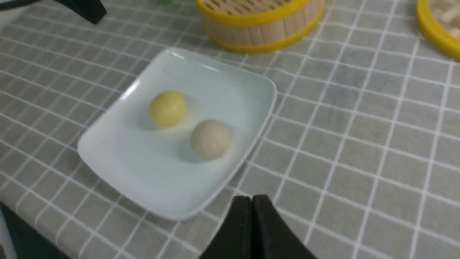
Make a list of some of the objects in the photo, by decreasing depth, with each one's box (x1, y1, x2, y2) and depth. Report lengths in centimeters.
yellow-rimmed wicker basket: [196, 0, 324, 53]; 49.6 cm
yellow ball: [149, 91, 187, 128]; 46.4 cm
white tray: [78, 48, 276, 220]; 44.5 cm
beige ball: [190, 120, 231, 160]; 41.2 cm

